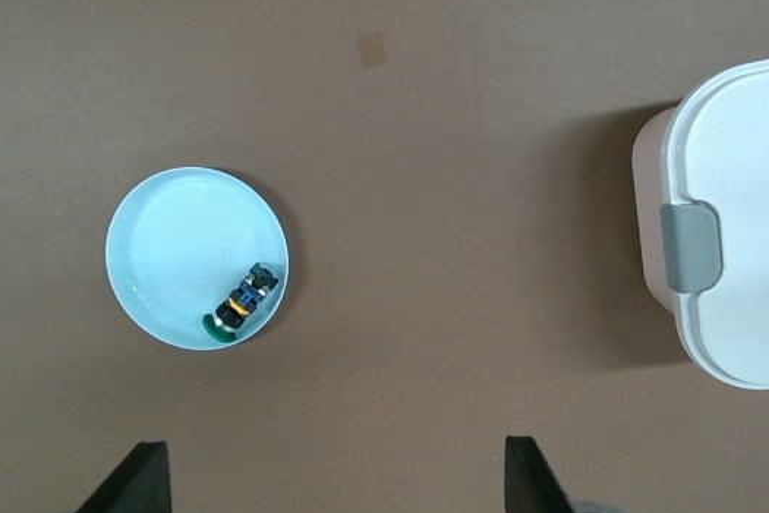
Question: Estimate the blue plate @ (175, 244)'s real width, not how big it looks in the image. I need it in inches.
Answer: Approx. 7.4 inches.

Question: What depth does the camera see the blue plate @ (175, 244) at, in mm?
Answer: Approx. 577 millimeters.

